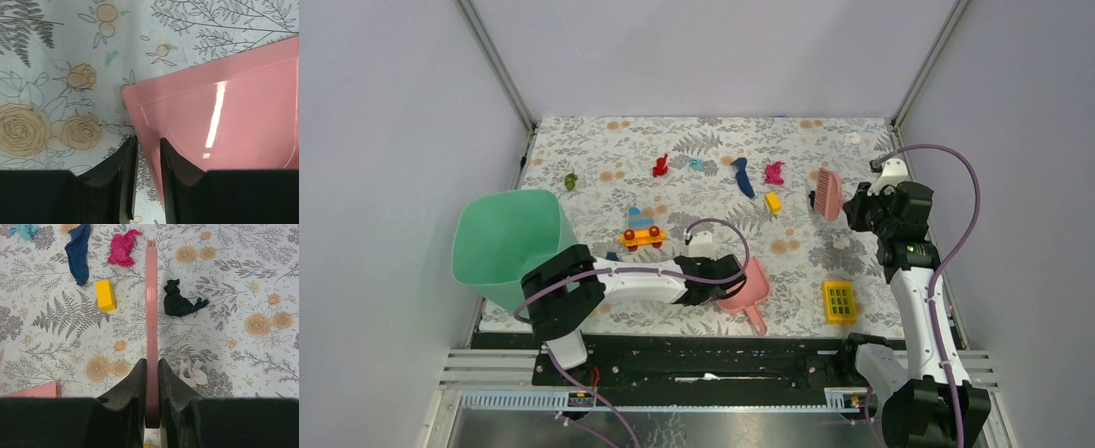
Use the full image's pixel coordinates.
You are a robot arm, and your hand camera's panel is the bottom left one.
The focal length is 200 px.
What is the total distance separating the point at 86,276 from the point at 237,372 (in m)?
0.325

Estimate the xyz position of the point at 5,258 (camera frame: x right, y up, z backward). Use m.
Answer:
(-0.314, 0.169, -0.442)

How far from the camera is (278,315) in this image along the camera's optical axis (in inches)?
12.94

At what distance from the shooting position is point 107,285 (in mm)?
360

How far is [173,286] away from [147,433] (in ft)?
0.809

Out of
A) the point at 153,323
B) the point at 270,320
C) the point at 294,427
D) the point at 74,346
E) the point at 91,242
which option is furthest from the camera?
the point at 91,242

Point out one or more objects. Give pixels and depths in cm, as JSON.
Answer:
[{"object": "brush", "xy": [152, 308], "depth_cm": 15.2}, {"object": "black scrap", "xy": [178, 303], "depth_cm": 34.9}]

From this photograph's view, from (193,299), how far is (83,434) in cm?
34.7

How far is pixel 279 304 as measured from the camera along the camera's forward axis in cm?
33.3

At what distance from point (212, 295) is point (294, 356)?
162 millimetres

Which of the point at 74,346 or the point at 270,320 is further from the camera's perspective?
the point at 74,346

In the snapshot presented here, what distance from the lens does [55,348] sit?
372mm

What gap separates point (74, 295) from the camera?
0.395 m

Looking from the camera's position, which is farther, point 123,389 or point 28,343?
point 28,343

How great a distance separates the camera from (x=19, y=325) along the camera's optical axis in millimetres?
395

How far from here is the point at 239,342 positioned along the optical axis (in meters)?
0.327

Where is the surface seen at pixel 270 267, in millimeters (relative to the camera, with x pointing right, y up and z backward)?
(213, 120, -350)

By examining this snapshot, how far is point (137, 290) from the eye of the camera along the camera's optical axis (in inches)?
14.85
